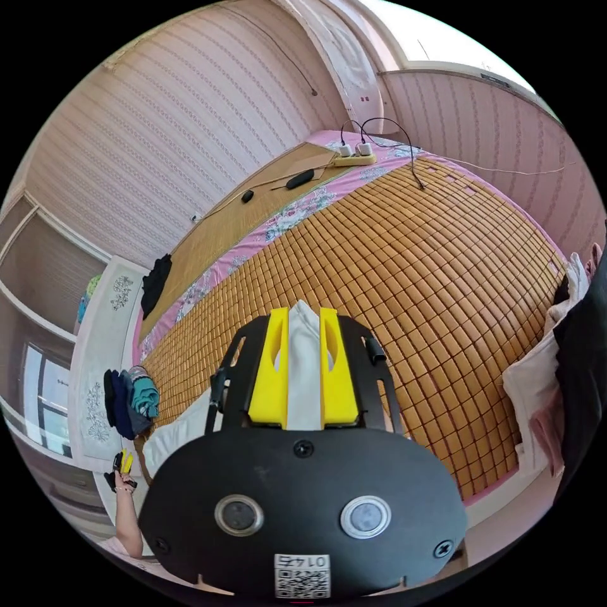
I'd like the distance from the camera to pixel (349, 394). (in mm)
66

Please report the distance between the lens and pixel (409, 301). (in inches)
13.0

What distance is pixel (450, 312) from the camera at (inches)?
11.0

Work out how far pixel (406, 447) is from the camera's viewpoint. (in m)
0.041

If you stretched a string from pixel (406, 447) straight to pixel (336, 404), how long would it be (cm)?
3.1

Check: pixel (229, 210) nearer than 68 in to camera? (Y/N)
Y

